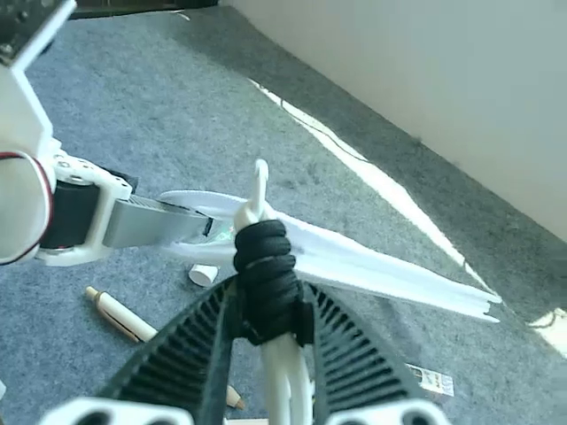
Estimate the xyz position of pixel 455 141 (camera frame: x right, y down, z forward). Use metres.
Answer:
(0.204, -0.090, 0.504)

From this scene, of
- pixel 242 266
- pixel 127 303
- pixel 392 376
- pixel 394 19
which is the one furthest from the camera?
pixel 394 19

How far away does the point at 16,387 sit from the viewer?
0.247 metres

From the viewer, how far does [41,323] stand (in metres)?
0.278

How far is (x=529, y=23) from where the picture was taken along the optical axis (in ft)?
1.316

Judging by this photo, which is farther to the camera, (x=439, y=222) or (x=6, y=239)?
(x=439, y=222)

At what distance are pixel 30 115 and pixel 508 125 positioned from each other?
17.98 inches

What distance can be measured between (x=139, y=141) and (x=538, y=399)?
0.434 meters

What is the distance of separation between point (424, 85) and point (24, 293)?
0.475 m

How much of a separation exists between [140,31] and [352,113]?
0.336m

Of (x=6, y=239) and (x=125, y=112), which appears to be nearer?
(x=6, y=239)

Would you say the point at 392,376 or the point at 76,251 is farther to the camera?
the point at 76,251

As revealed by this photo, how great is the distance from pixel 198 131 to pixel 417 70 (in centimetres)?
28.4

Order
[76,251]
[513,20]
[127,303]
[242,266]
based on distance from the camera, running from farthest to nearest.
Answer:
[513,20], [127,303], [76,251], [242,266]

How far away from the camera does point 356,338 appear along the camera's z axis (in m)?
0.097

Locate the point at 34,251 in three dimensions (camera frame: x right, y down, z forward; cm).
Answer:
(-11.1, 1.6, 17.2)

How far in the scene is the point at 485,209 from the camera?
0.463 m

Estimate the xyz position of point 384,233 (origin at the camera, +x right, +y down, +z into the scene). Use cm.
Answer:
(9.3, 2.1, 40.4)

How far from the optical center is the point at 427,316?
13.59 inches

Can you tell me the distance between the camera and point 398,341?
32.3 cm

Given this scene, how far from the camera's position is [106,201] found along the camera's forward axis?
190mm

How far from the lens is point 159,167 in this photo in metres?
0.404

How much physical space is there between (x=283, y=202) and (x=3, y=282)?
24.0 centimetres
